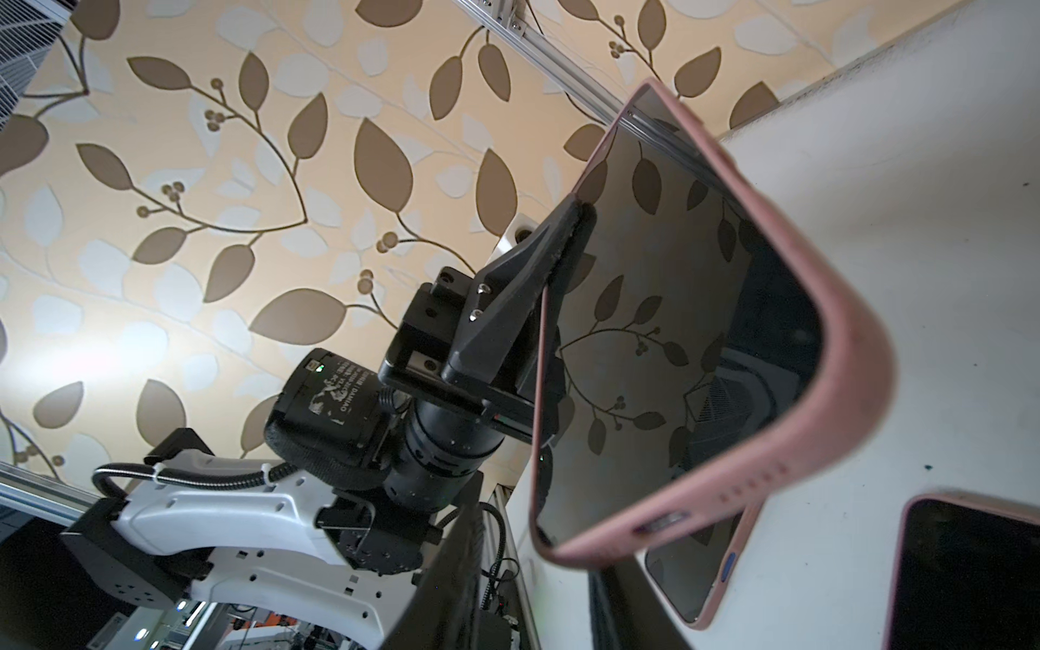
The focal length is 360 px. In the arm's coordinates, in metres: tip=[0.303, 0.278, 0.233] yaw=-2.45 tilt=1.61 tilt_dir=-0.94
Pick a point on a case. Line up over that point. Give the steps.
Case: pixel (844, 366)
Spot straight below the gripper: below the image
Gap right in the image ≈ 0.071 m
Gap up in the image ≈ -0.034 m (as if seen from straight overhead; perspective puts the point's pixel above the landing spot)
Image right, in the arm's axes = (cos(yaw), sin(yaw)) = (cos(-2.45), sin(-2.45)) = (-0.770, -0.638)
Image up, in the arm's axes = (-sin(yaw), cos(yaw)) = (0.638, -0.770)
Move = gap right × image right + gap up × image up = 0.071 × (-0.770, -0.638) + (-0.034) × (0.638, -0.770) = (-0.076, -0.019) m
Target = tip + move = (0.303, 0.278) + (-0.076, -0.019) = (0.227, 0.259) m
Length of the move = √((-0.076)² + (-0.019)²) = 0.078 m
Lined up already (within 0.02 m)? 0.078 ≥ 0.02, so no
